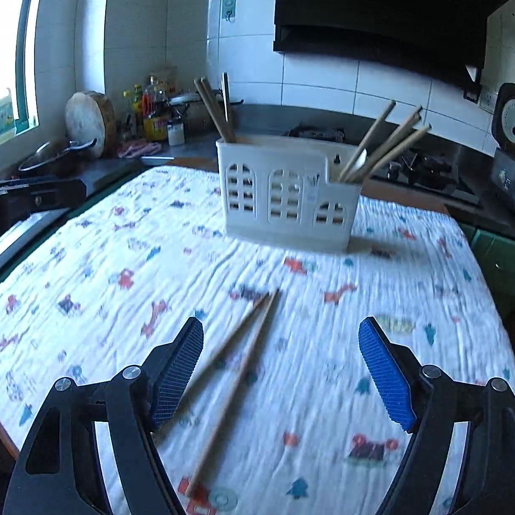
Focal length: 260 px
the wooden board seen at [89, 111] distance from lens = 66 centimetres.
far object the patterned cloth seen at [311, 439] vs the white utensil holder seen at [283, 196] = The white utensil holder.
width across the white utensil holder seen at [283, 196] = 19 centimetres.
